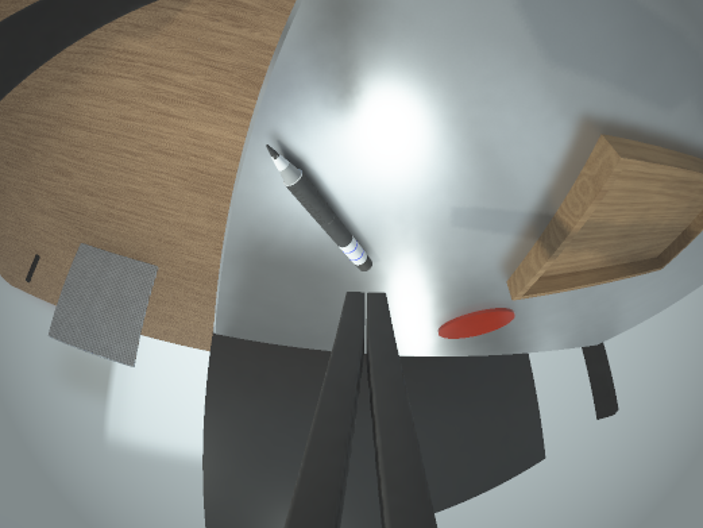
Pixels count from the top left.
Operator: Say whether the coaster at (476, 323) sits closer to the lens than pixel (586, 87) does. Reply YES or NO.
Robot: NO.
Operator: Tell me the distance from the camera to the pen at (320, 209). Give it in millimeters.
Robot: 133
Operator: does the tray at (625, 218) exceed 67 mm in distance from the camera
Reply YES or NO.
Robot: YES.
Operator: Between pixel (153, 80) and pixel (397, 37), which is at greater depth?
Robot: pixel (153, 80)
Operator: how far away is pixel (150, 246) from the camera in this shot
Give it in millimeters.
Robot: 1580
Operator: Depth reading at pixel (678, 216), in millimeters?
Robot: 145
